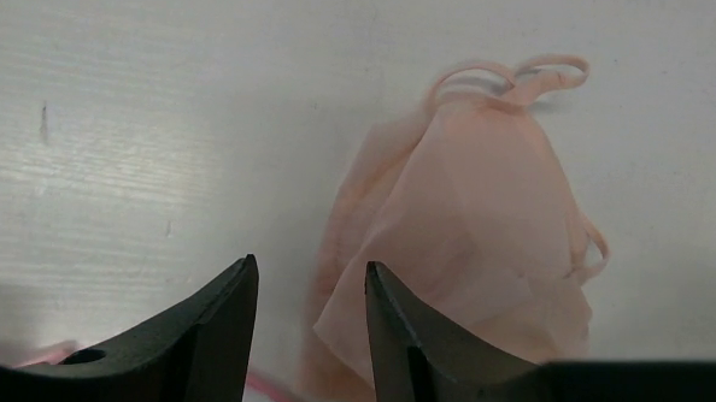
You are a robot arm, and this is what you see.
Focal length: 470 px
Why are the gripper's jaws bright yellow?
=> They aren't yellow; the gripper's jaws are black.
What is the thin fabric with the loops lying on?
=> A pale, whitish surface
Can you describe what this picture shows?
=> A crumpled piece of thin peach-pink fabric with thin straps or loops lies on a pale surface, with two dark gripper jaws at the bottom of the view.
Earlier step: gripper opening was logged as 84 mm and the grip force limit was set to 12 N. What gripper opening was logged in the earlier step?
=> 84 mm
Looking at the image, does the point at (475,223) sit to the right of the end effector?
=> Yes
